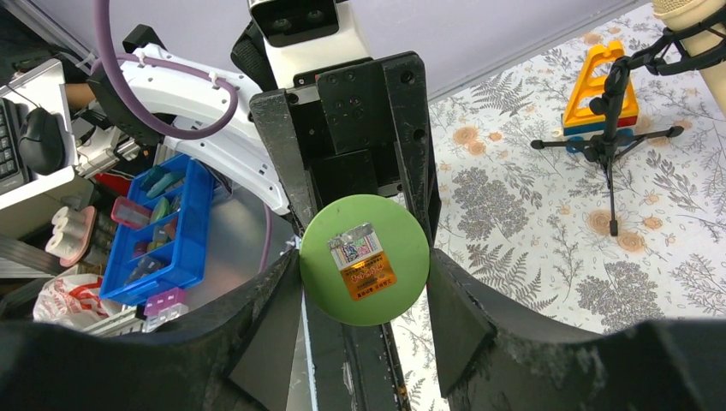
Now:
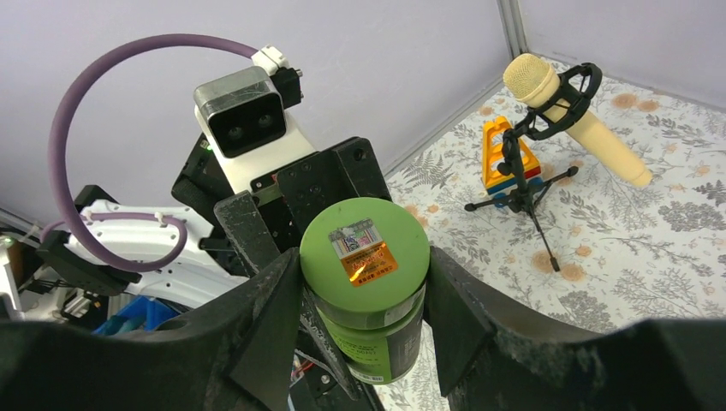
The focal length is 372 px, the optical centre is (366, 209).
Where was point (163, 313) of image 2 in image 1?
[201, 175]
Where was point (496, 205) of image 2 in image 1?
[568, 149]
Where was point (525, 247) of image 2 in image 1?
[585, 201]
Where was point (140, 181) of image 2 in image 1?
[197, 31]
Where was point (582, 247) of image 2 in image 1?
[653, 218]
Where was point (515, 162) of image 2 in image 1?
[615, 100]
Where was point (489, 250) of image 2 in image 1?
[543, 195]
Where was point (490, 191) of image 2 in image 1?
[567, 131]
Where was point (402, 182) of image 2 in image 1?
[469, 101]
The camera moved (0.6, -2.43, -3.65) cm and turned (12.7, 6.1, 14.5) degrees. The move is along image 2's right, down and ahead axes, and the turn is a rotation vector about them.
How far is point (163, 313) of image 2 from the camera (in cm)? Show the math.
Same point in image 1: (201, 175)
Lens distortion: small
Corrected for the turn = (201, 175) rotated by (-12.7, -6.1, -14.5) degrees = (155, 309)
Parallax in x = 155 - 163 = -8 px, too small to triangulate
Estimated depth ≈ 84.2 cm
